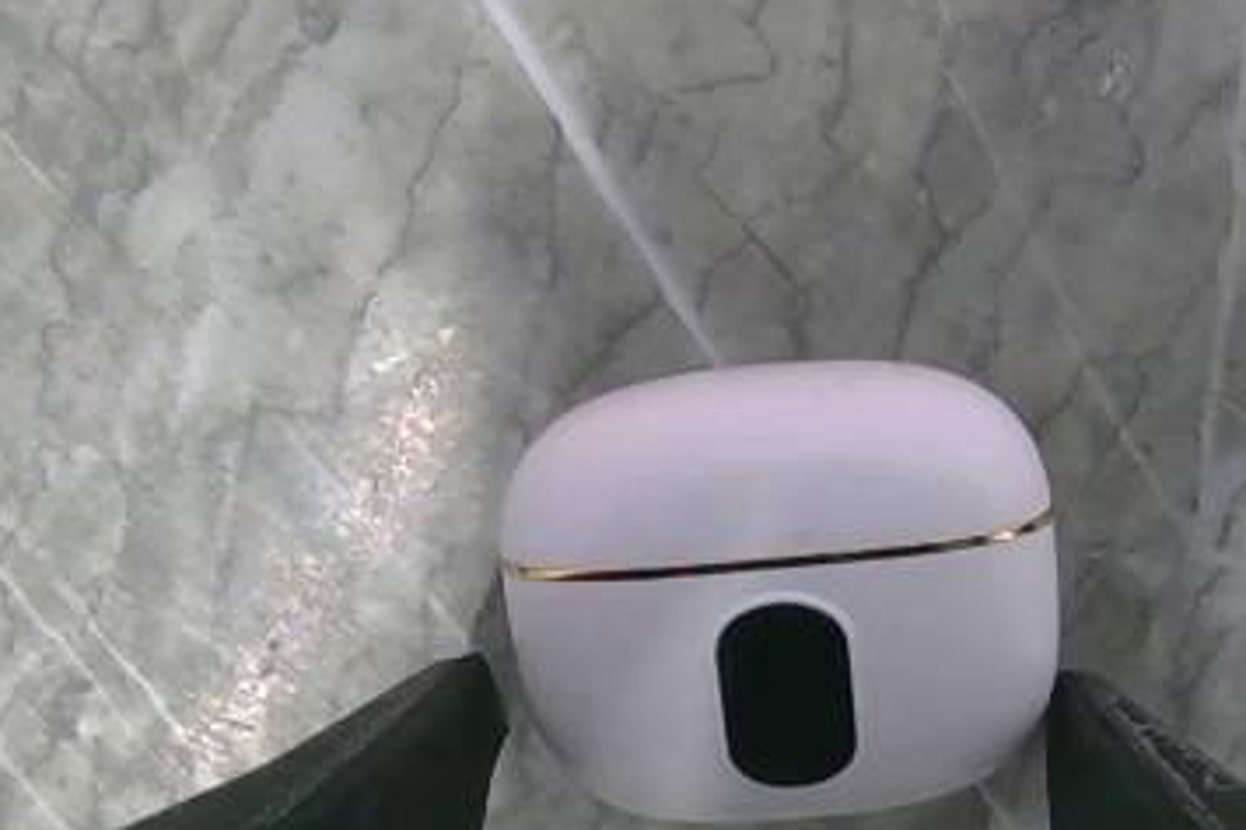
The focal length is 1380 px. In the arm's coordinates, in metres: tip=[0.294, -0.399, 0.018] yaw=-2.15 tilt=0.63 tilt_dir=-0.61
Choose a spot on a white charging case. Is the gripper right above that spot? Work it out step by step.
White charging case: pixel (782, 576)
Spot straight below the gripper: (767, 697)
Offset right in the image ≈ 0.003 m
Offset up in the image ≈ 0.020 m
Image right, in the arm's axes = (cos(yaw), sin(yaw)) = (cos(-2.15), sin(-2.15)) = (-0.547, -0.837)
Image up, in the arm's axes = (-sin(yaw), cos(yaw)) = (0.837, -0.547)
Move = offset right × image right + offset up × image up = 0.003 × (-0.547, -0.837) + 0.020 × (0.837, -0.547) = (0.015, -0.013) m
New position = tip + move = (0.294, -0.399) + (0.015, -0.013) = (0.309, -0.412) m
Length of the move = √(0.015² + (-0.013)²) = 0.01985 m
Lined up (within 0.02 m)? 0.01985 < 0.02, so yes
